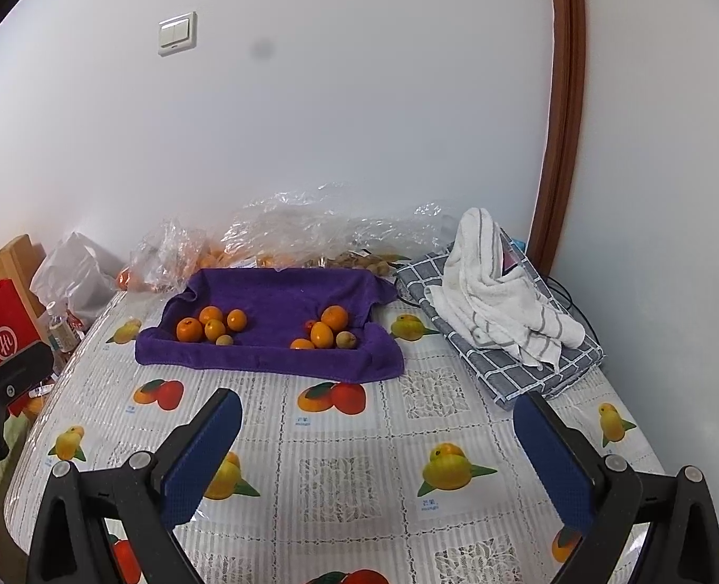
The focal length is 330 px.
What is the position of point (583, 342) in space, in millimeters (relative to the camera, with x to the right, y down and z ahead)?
(344, 77, 410)

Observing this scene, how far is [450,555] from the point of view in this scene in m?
0.214

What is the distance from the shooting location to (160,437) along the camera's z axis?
313 mm

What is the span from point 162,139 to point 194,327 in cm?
43.1

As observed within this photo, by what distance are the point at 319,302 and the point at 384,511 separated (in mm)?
349

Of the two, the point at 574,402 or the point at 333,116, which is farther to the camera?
the point at 333,116

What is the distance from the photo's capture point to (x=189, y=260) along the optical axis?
0.570 m

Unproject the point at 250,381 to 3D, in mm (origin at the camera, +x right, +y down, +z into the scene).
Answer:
(-145, 117, 401)

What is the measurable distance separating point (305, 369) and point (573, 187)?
2.093ft

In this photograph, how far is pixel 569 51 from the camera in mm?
424

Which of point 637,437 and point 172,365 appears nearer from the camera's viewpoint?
point 637,437

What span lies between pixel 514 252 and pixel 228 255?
1.735 ft

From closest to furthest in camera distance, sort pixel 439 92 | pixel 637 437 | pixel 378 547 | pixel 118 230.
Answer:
pixel 378 547
pixel 637 437
pixel 439 92
pixel 118 230

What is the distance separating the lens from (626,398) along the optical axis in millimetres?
404

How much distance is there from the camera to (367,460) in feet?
1.019

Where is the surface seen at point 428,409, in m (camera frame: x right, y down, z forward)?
(0.082, 0.141, 0.365)

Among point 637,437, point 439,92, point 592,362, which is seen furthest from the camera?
point 439,92

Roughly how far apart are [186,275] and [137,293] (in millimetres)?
141

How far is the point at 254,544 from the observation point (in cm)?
22.3

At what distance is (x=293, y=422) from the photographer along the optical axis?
1.153 feet

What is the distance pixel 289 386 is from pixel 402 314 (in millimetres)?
223

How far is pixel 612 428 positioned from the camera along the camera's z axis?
30.3 cm

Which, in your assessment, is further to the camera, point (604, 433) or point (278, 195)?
point (278, 195)
